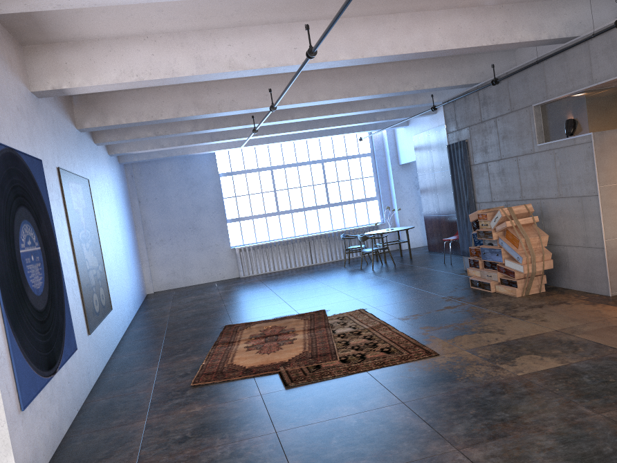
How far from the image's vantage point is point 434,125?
15.1 meters

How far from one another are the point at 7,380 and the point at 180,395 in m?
2.24

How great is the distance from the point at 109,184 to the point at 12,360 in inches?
334

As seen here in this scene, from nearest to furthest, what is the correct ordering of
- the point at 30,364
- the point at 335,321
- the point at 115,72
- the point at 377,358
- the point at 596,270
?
the point at 30,364
the point at 377,358
the point at 115,72
the point at 596,270
the point at 335,321

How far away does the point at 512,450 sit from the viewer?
3.92 m

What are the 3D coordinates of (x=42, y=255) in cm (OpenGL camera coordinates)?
(-261, -23, -612)

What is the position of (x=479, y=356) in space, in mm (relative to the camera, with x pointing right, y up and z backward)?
(1733, -1272, -6126)

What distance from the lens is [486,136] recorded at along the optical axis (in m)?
10.5

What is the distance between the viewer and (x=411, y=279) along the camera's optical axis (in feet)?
39.2

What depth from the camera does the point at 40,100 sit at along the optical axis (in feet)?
24.2

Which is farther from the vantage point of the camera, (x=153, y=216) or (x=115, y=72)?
(x=153, y=216)

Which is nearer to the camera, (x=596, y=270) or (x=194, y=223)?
(x=596, y=270)

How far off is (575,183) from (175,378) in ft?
19.1

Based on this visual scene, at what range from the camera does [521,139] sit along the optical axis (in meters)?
9.38

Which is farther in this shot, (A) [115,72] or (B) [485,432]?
(A) [115,72]

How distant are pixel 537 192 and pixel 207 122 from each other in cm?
623

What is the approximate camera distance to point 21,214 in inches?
221

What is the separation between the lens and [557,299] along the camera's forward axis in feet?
26.8

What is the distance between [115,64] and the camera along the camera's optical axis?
7.09m

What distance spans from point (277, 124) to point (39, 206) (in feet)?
27.3

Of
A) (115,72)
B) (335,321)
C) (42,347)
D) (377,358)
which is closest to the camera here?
(42,347)

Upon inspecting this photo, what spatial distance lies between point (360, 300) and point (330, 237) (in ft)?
24.2

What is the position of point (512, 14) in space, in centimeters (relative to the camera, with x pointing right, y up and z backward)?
(267, 283, -800)
